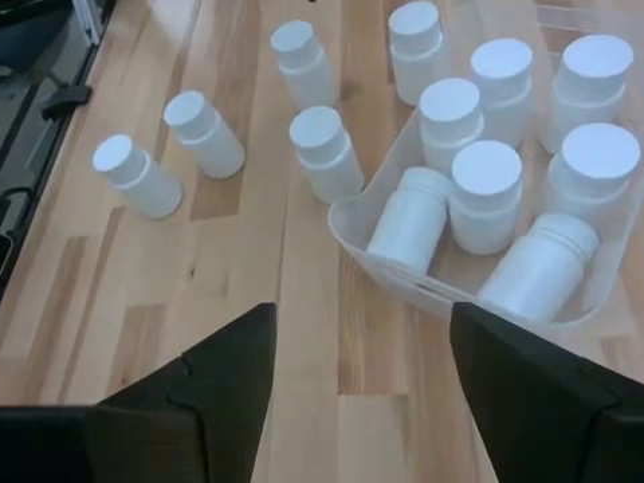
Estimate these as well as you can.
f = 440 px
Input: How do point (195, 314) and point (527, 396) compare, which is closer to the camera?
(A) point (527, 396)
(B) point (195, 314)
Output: (A) point (527, 396)
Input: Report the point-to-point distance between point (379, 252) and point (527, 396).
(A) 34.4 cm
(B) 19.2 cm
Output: (B) 19.2 cm
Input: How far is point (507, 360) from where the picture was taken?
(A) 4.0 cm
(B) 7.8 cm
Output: (B) 7.8 cm
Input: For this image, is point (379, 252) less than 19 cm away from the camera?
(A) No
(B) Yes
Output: (A) No
